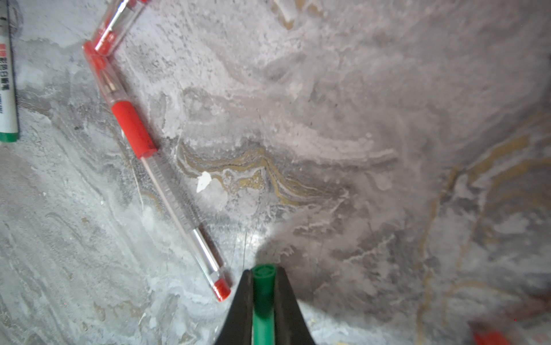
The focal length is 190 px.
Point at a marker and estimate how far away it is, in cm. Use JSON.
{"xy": [180, 209], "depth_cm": 10.5}
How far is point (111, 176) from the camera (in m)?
0.13
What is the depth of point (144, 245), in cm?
12.7
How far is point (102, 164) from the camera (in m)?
0.13
